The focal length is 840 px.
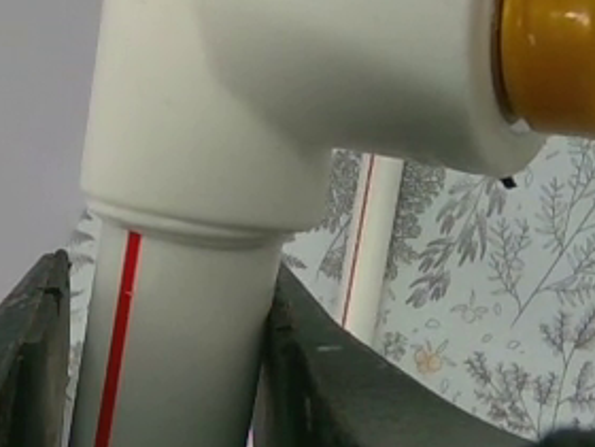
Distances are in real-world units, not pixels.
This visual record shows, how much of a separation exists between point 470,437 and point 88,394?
5.8 centimetres

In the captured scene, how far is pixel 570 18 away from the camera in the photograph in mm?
82

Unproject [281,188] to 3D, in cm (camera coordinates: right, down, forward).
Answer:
(-0.2, -0.5, 10.8)

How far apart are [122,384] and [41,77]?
1.719 ft

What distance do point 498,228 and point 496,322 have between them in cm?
5.2

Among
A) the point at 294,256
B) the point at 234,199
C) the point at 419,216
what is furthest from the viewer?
the point at 294,256

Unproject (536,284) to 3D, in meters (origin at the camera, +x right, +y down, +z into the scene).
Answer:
(0.128, 0.032, 0.479)

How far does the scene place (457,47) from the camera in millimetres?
85

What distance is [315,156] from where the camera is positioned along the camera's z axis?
0.110m

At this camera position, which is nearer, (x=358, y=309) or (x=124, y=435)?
(x=124, y=435)

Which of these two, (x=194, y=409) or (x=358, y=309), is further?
(x=358, y=309)

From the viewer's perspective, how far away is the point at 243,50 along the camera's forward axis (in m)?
0.098

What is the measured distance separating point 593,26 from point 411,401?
1.58 inches

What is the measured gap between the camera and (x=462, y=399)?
504mm

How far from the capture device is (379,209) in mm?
531

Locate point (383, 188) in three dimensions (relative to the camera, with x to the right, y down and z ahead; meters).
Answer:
(0.052, -0.022, 0.532)

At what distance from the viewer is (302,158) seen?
10.9cm

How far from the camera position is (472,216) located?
502mm

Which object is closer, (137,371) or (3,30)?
(137,371)

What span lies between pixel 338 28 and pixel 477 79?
16mm

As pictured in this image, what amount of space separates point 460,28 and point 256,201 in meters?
0.035

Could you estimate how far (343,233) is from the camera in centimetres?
55.5

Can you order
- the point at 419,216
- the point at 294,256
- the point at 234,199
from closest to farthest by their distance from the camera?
the point at 234,199 → the point at 419,216 → the point at 294,256
